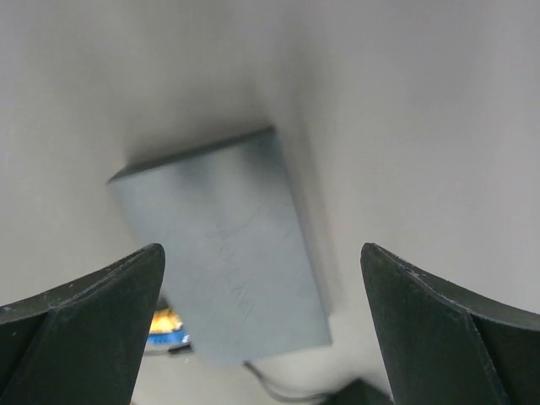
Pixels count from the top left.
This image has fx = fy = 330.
Input: Given 44 centimeters, is the spot at pixel column 75, row 177 nearer the camera than that?
Output: yep
Input: Given 13 centimeters, is the spot at pixel column 58, row 193 nearer the camera than that?
Output: nope
Input: Given 40 centimeters, is the spot at pixel column 56, row 153 nearer the camera than that?
Output: yep
Input: Given 40 centimeters, is the spot at pixel column 126, row 63 nearer the camera than that?
Output: yep
Input: Given 11 centimeters, is the spot at pixel column 286, row 88 nearer the camera than that?
Output: nope
Input: Given 8 centimeters, is the spot at pixel column 208, row 161 nearer the camera than that?
Output: nope
Input: Does the spot at pixel column 276, row 45 fall at a range of less than 8.8 centimeters from the camera?
Output: nope
